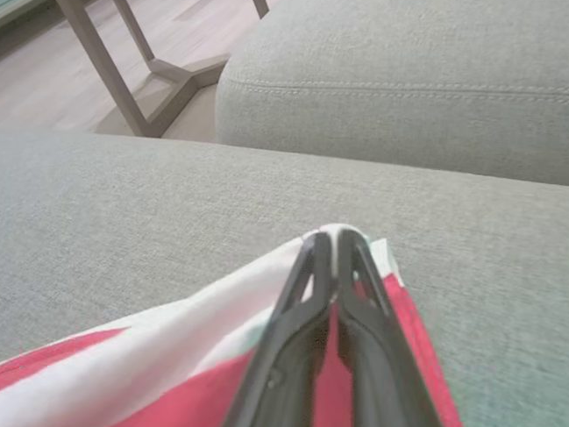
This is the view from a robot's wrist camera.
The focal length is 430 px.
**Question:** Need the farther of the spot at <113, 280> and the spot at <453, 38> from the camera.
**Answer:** spot at <453, 38>

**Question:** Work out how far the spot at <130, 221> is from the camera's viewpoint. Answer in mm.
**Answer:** 246

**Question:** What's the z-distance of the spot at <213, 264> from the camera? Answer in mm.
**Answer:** 201

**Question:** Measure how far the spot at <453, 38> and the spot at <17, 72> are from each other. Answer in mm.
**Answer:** 1930

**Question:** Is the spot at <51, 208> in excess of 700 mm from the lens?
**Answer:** Nope.

